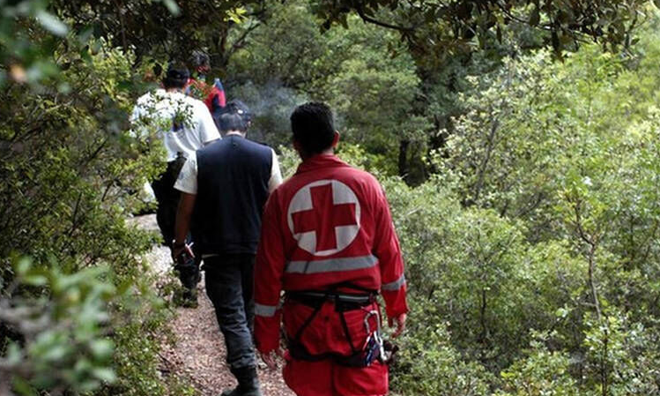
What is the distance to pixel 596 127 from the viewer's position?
69.5ft

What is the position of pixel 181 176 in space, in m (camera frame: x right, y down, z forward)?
(-0.96, -0.14, 5.53)

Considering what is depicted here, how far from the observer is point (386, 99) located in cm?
2265

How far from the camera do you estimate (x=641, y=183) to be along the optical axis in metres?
10.3

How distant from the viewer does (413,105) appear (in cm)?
2488

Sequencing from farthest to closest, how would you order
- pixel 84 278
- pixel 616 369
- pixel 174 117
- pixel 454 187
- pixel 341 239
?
pixel 454 187 → pixel 616 369 → pixel 174 117 → pixel 341 239 → pixel 84 278

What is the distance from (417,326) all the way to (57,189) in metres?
4.90

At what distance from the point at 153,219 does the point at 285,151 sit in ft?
6.41

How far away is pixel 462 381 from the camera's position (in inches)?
255

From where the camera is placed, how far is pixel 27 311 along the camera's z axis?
44.2 inches

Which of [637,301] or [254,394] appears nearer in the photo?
[254,394]

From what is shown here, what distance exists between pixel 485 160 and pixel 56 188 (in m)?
10.7

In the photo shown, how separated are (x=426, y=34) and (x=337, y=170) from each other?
1.26 m

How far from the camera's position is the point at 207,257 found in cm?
563

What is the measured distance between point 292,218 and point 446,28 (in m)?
1.63

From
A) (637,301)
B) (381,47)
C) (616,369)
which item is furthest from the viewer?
(381,47)

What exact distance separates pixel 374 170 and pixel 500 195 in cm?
316

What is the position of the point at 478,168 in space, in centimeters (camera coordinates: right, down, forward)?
(255, -50, 1444)

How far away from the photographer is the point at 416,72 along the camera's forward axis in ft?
80.5

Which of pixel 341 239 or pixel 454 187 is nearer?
pixel 341 239

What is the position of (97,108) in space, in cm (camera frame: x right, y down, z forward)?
(-105, -41, 384)

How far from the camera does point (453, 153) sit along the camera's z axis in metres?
14.6

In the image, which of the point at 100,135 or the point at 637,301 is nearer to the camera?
the point at 100,135
